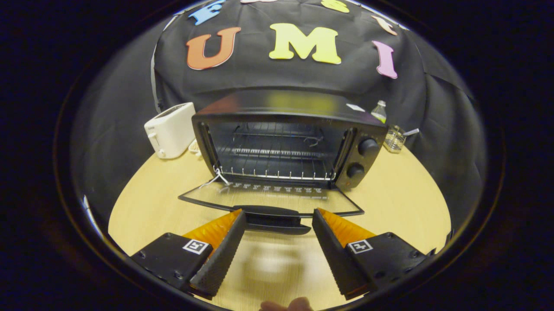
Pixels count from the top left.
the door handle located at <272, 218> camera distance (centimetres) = 15.3
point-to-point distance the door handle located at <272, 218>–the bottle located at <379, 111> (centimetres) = 50.4
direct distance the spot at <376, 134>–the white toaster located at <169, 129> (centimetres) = 52.1
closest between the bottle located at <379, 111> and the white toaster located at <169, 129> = white toaster
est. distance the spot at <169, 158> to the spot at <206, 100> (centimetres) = 39.7
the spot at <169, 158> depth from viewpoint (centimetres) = 37.0
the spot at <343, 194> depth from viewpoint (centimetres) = 27.4
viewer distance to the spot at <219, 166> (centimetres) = 28.6
